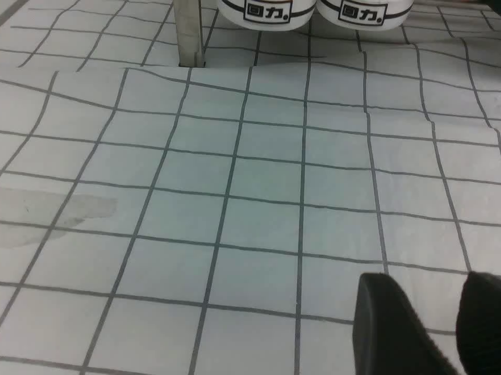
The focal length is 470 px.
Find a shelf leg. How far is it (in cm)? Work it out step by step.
Location: (188, 31)
Opposite edges: (176, 34), (202, 32)
Size in the image = √((202 - 176)² + (34 - 32)²) = 26 px
Actual size ≈ 2.1 cm
Distance from the camera = focal length × actual size / size in the image = 470 × 2.1 / 26 = 38.0 cm
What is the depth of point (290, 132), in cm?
34.7
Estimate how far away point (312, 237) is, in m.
0.277
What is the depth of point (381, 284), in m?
0.107
